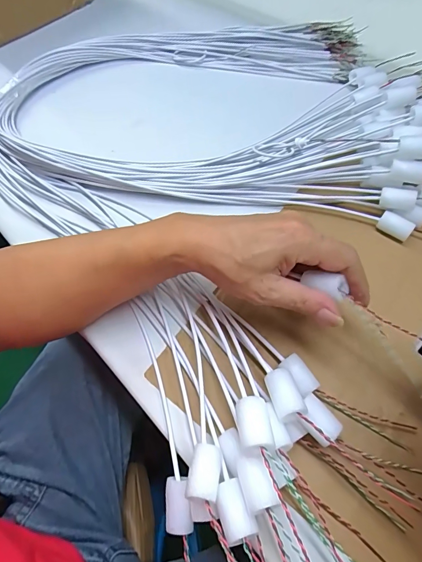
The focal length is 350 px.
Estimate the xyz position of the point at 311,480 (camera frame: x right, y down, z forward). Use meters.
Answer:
(0.075, 0.148, 0.276)

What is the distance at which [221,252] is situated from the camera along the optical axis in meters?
0.26

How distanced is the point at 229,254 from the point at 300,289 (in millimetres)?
59

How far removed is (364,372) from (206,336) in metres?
0.14

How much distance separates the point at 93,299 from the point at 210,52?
1.572ft

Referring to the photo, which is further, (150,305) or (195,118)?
(195,118)

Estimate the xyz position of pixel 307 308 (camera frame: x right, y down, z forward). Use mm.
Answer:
(72, 20, 264)

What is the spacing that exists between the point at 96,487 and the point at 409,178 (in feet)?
1.66

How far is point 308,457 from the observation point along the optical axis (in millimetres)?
285

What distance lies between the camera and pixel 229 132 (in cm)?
64.2

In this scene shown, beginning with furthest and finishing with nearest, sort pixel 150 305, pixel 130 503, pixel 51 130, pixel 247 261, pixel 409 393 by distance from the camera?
1. pixel 51 130
2. pixel 130 503
3. pixel 150 305
4. pixel 409 393
5. pixel 247 261

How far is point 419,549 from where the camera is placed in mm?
255

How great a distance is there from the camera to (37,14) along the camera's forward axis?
0.79 m

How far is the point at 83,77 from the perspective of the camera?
565mm

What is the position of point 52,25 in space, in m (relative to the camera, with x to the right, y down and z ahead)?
(-0.325, -0.524, 0.665)

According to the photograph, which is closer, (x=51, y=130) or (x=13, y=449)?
(x=13, y=449)

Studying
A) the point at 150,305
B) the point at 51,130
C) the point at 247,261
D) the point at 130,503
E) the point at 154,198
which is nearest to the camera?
the point at 247,261

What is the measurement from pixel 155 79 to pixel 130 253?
448 mm

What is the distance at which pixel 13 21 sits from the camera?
81.9 cm

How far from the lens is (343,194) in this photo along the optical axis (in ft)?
1.27

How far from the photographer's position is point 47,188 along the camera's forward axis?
434 mm

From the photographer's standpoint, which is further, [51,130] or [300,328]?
[51,130]

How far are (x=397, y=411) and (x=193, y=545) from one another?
0.33 metres
